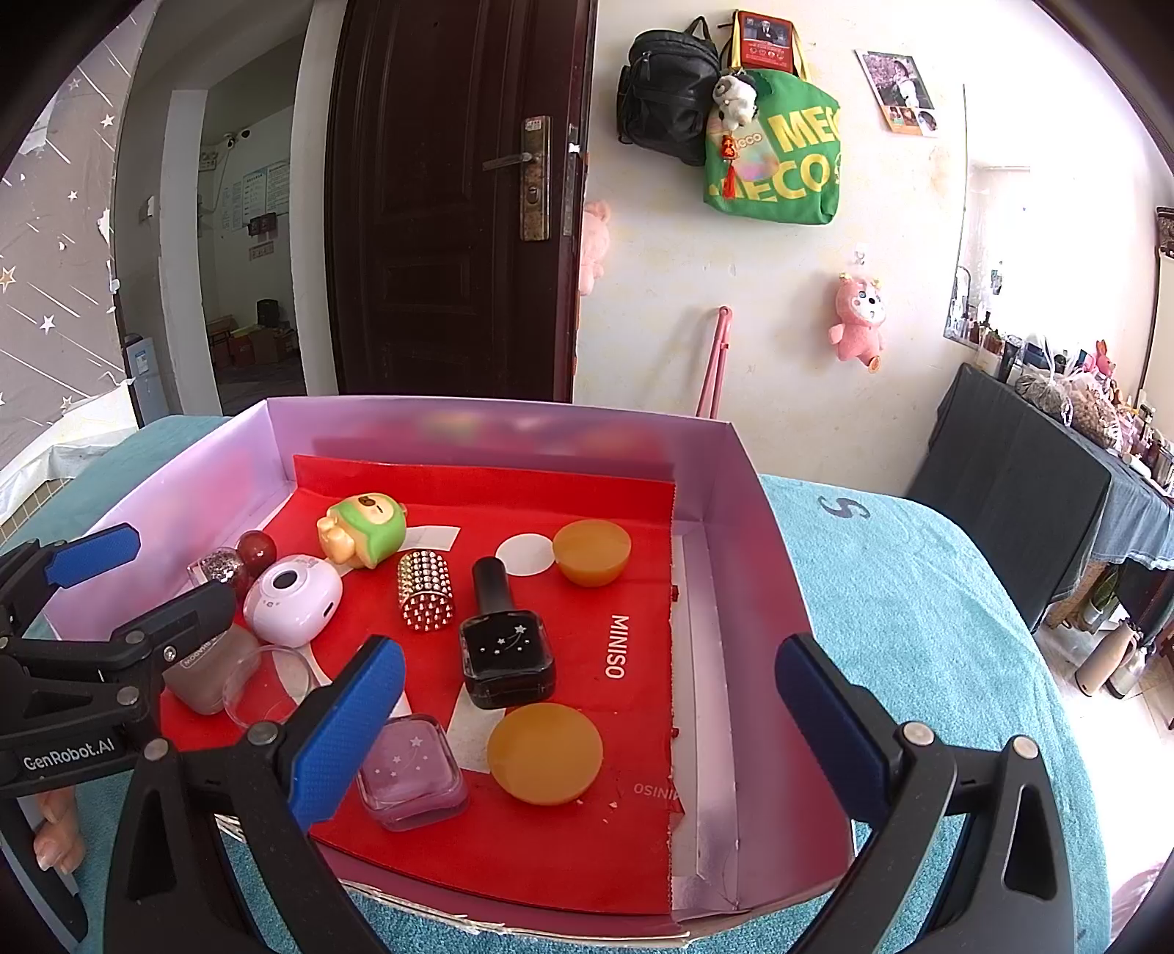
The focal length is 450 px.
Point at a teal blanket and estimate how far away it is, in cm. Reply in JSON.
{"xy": [910, 610], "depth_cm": 20.3}
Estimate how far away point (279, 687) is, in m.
0.147
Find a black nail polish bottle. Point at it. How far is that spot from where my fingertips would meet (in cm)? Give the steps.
Where the fingertips would meet: at (592, 632), depth ~ 12.9 cm
Black nail polish bottle: at (507, 657), depth ~ 15.3 cm
Ahead = object depth - fingertip depth = 15.3 - 12.9 = 2.4 cm
Right of the fingertips ~ -3.0 cm
Down from the fingertips ~ 1.7 cm
Straight-line distance = sqrt(ahead**2 + right**2 + down**2) = sqrt(2.4**2 + (-3.0)**2 + 1.7**2) = 4.2 cm
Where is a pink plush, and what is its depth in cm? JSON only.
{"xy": [858, 299], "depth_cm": 85.1}
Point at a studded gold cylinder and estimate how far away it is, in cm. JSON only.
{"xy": [425, 588], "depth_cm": 18.3}
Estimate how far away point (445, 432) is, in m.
0.244
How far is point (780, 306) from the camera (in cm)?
97.7
